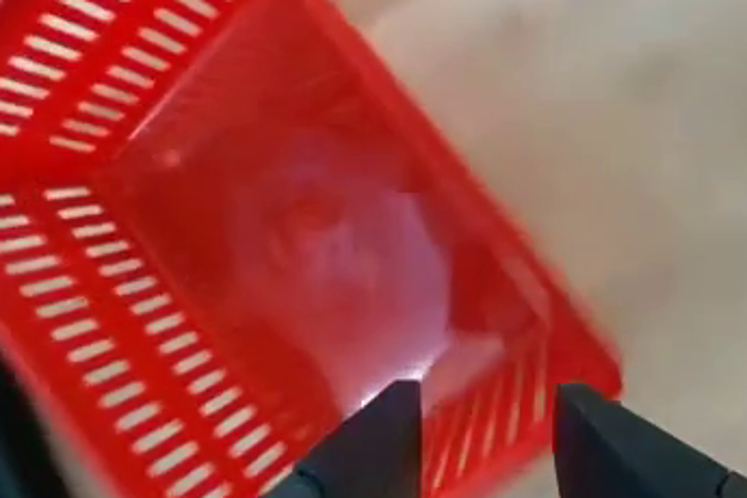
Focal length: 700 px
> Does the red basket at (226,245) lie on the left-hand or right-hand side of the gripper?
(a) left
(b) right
(a)
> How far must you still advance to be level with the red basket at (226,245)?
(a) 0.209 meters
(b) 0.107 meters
(b)
